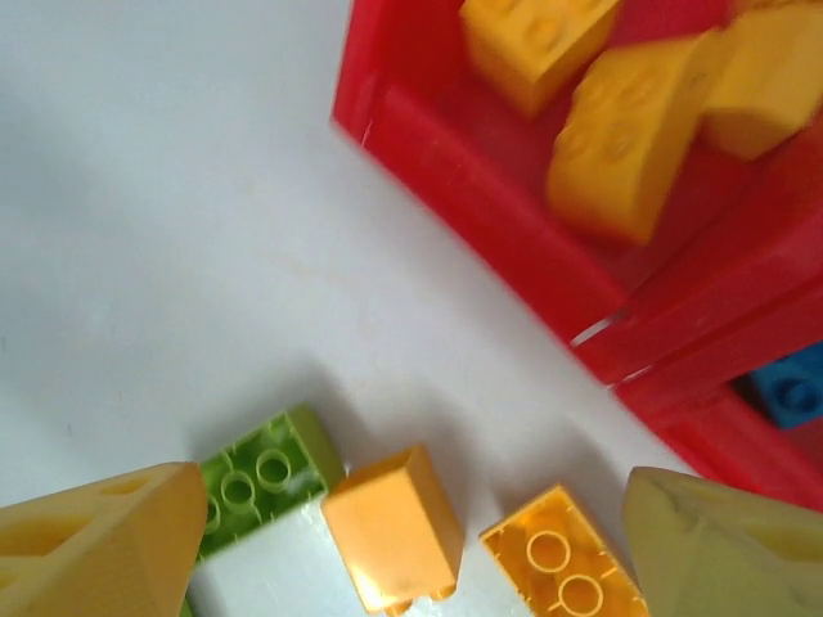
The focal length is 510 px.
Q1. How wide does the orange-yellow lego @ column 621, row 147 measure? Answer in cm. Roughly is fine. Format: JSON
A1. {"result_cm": 4}

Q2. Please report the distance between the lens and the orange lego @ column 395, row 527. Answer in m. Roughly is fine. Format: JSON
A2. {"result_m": 0.16}

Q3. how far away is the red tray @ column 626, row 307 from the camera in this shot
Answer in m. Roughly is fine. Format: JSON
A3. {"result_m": 0.13}

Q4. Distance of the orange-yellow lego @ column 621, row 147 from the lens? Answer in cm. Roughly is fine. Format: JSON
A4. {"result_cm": 14}

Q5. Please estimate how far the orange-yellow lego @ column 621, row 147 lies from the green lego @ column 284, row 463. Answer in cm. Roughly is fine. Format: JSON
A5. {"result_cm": 15}

